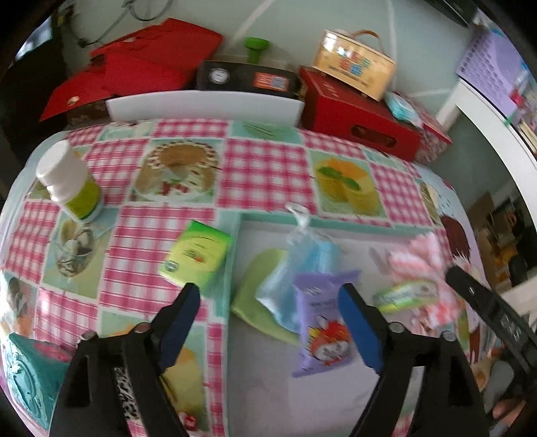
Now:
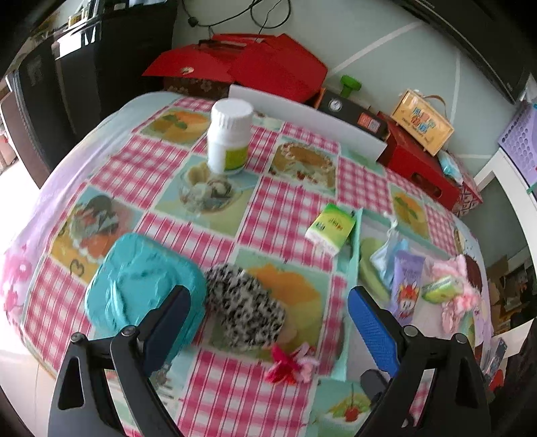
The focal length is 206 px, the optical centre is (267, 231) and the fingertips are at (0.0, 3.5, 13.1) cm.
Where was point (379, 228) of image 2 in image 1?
[284, 229]
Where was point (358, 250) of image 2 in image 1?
[228, 289]
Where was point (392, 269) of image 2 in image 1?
[293, 305]
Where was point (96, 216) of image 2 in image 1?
[14, 300]
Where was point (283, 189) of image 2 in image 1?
[144, 216]
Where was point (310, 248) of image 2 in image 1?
[175, 294]
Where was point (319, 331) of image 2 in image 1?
[203, 396]
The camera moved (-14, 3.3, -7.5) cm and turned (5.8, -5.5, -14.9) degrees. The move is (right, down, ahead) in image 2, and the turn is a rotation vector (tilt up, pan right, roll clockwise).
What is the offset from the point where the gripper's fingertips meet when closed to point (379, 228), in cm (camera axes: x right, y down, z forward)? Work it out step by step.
Same point in image 1: (284, 229)
Lens distortion: too large to triangulate
Estimated depth ~ 29.1 cm
Right of the camera ~ 17.6 cm
Down from the camera ~ -0.5 cm
Offset = (right, down, depth) - fingertips = (17.6, -0.5, 29.1) - (0.0, 3.5, 13.1) = (17.6, -4.0, 16.0) cm
Would the fingertips close on that exact spot? no
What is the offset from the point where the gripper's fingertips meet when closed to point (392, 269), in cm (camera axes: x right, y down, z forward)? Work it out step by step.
Same point in image 1: (293, 305)
Lens distortion: too large to triangulate
Estimated depth ~ 22.5 cm
Right of the camera ~ 15.9 cm
Down from the camera ~ 4.9 cm
Offset = (right, down, depth) - fingertips = (15.9, 4.9, 22.5) - (0.0, 3.5, 13.1) = (15.9, 1.4, 9.4) cm
Would the fingertips close on that exact spot? no
